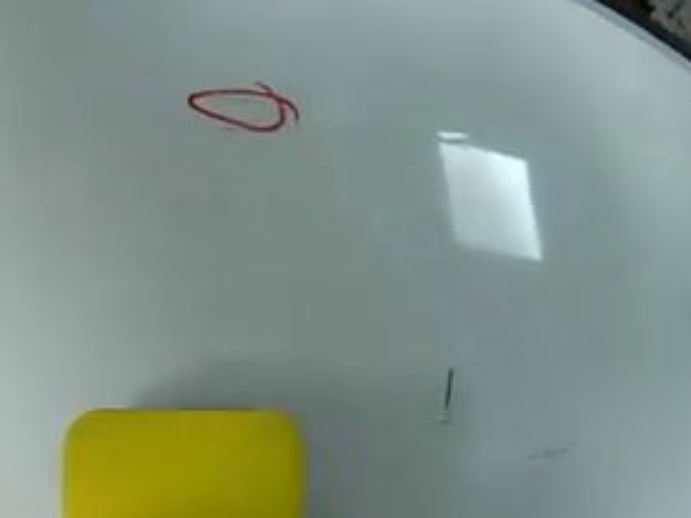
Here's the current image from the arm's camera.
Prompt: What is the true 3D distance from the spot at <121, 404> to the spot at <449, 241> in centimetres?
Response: 11.7 centimeters

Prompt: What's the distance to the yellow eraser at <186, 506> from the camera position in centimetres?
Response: 8.6 centimeters

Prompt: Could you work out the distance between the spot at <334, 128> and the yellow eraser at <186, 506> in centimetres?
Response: 13.4 centimeters

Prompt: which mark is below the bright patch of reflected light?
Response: the short dark line

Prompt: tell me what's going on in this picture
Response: it's a view of a glossy white surface, probably a whiteboard, with a red oval scribble and a couple of small dark marks on it. a yellow block with rounded corners is at the bottom left, partly cut off by the edge. there's also a bright reflection on the right side.

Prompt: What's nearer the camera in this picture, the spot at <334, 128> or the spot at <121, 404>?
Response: The spot at <121, 404>

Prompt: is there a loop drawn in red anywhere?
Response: yes, there's a red loop drawn toward the upper left.

